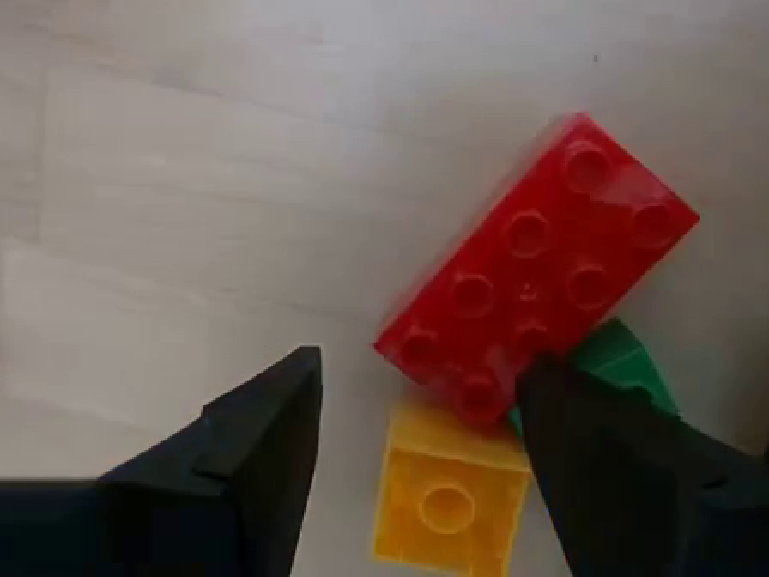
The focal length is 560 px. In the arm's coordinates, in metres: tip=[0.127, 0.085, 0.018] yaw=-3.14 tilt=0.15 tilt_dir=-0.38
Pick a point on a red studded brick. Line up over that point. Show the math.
Red studded brick: at (534, 268)
Where the gripper would land: (426, 347)
Error right in the image: about 0.020 m
Error up in the image: about 0.018 m
Image right, in the arm's axes = (cos(yaw), sin(yaw)) = (cos(-3.14), sin(-3.14)) = (-1.000, -0.002)
Image up, in the arm's axes = (-sin(yaw), cos(yaw)) = (0.002, -1.000)
Move = error right * image right + error up * image up = 0.020 * (-1.000, -0.002) + 0.018 * (0.002, -1.000) = (-0.020, -0.018) m
Target = tip + move = (0.127, 0.085) + (-0.020, -0.018) = (0.107, 0.067) m
Length of the move = sqrt((-0.020)^2 + (-0.018)^2) = 0.027 m
Lined up to begin with (within 0.02 m)? 0.027 >= 0.02, so no
